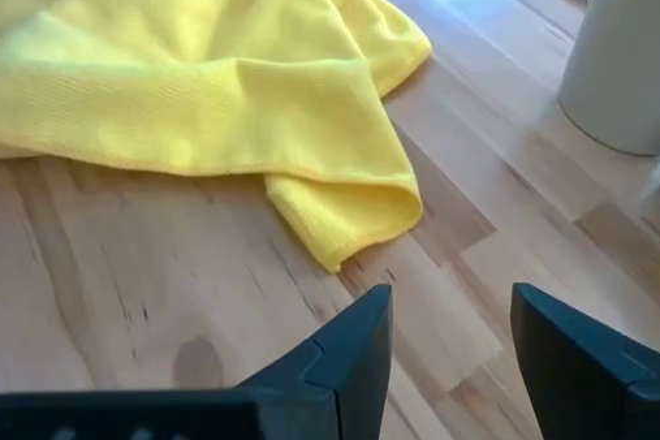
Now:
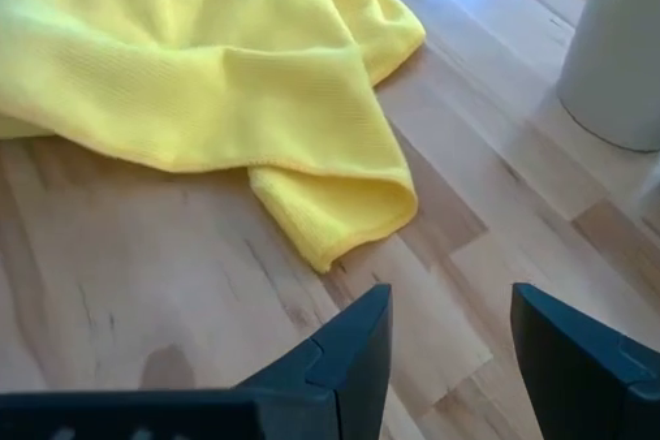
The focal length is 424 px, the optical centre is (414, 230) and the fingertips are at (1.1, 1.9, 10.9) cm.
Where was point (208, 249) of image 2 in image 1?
[232, 248]
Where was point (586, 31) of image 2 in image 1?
[585, 41]
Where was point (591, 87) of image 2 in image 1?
[591, 95]
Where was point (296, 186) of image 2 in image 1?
[307, 192]
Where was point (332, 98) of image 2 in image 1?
[341, 107]
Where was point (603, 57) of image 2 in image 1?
[602, 65]
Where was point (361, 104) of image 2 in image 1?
[368, 113]
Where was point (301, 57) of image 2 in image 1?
[310, 68]
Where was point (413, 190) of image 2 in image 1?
[418, 195]
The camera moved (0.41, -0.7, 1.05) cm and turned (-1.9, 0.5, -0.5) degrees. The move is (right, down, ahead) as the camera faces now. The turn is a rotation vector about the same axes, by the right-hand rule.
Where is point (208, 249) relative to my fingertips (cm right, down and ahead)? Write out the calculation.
Same point in image 1: (232, 248)
Lens distortion: small
Without the rotation = (232, 248) rotated by (1.9, -0.5, 0.5) degrees = (228, 232)
Disparity in x = 228 - 208 = 20 px
Pixels from centre = 228 - 414 = -186 px
Depth = (focal length * move right - pixels from centre * move ahead) / disparity = (424 * 0.41 - (-186) * 1.05) / 20 = (173.84 - (-195.3)) / 20 = 369.14 / 20 = 18.5 cm
Right of the camera = (x - centre x) * depth / focal length = (208 - 414) * 18.5 / 424 = -9.0 cm
Down from the camera = (y - centre y) * depth / focal length = (249 - 230) * 18.5 / 424 = 0.8 cm
From the fingertips = (right, down, depth) - fingertips = (-9.0, 0.8, 18.5) - (1.1, 1.9, 10.9) = (-10.1, -1.1, 7.6) cm
Between the fingers? no
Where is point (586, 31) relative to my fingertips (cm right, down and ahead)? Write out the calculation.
Same point in image 1: (585, 41)
Lens distortion: small
Without the rotation = (585, 41) rotated by (1.9, -0.5, 0.5) degrees = (585, 26)
Disparity in y = 26 - 31 = -5 px, too small to triangulate
Depth by eye ≈ 26.6 cm
Right of the camera ≈ 10.9 cm
Down from the camera ≈ -12.6 cm
From the fingertips = (right, down, depth) - fingertips = (10.9, -12.6, 26.6) - (1.1, 1.9, 10.9) = (9.8, -14.5, 15.7) cm
Between the fingers? no
